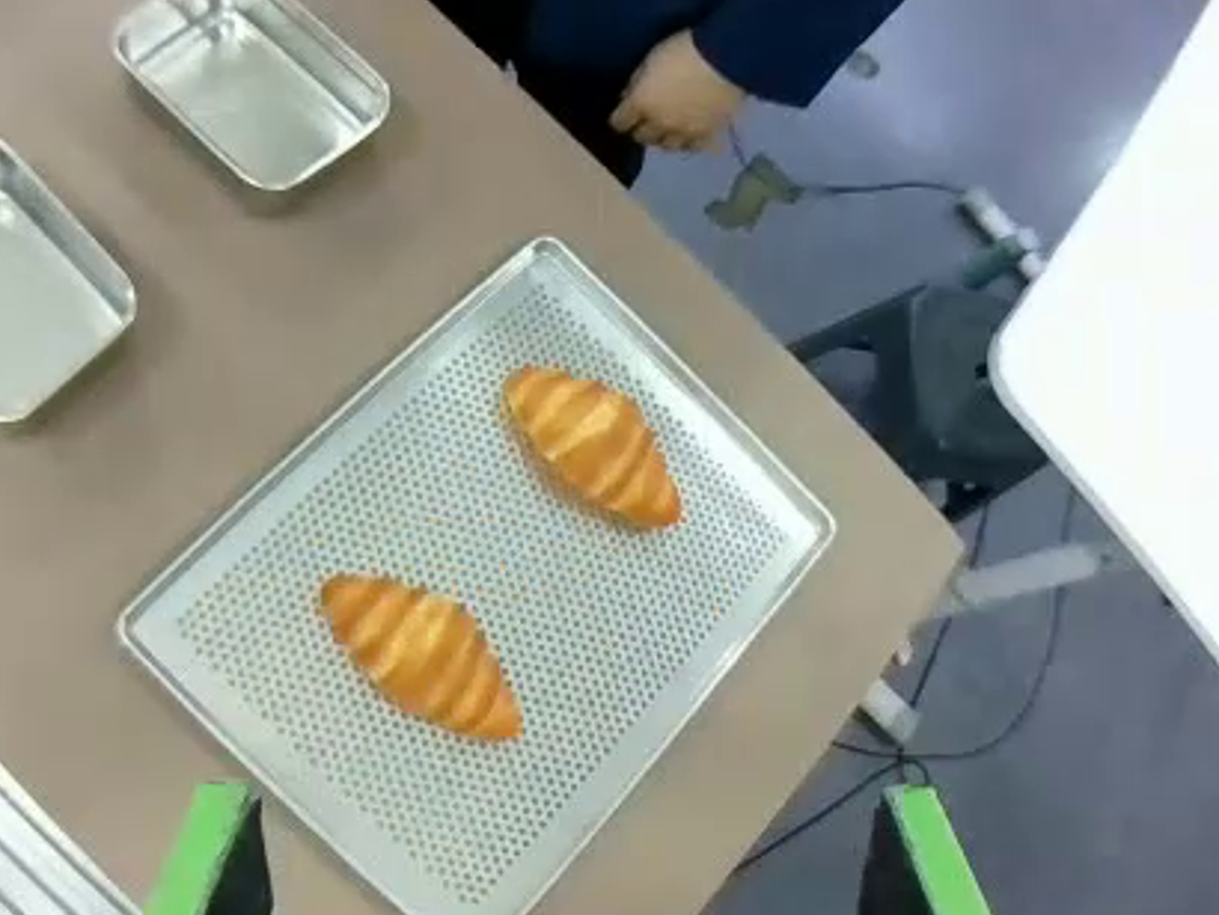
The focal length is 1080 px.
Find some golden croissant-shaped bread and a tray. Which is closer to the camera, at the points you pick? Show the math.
Golden croissant-shaped bread: at (423, 652), depth ~ 62.2 cm
Tray: at (613, 625), depth ~ 71.0 cm
Compare the depths: 62.2 < 71.0
Closer: golden croissant-shaped bread
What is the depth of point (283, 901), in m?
0.607
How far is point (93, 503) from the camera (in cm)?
62.8
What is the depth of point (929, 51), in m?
2.200
